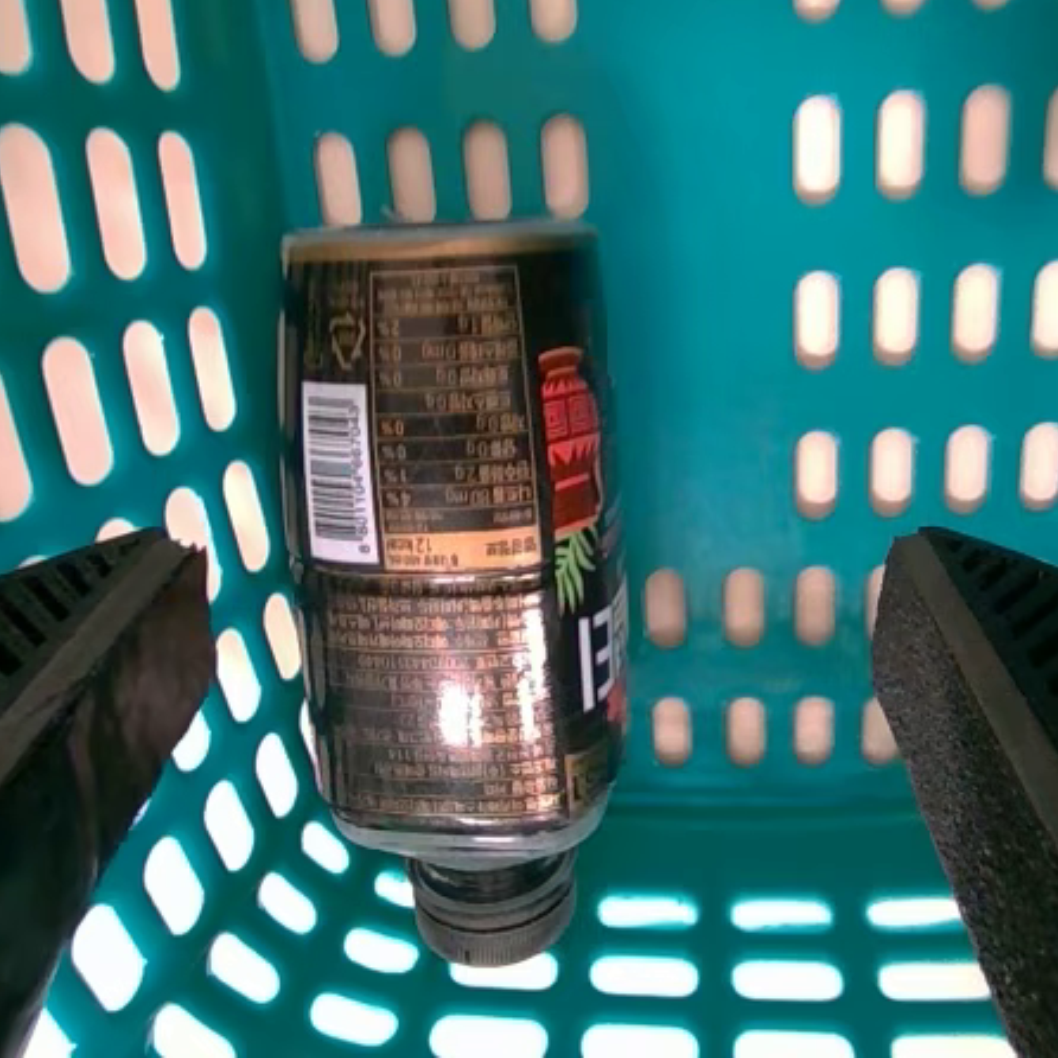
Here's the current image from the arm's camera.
1. 4 cm wide hole, the coffee bottle pass or not
A) No B) Yes
A)
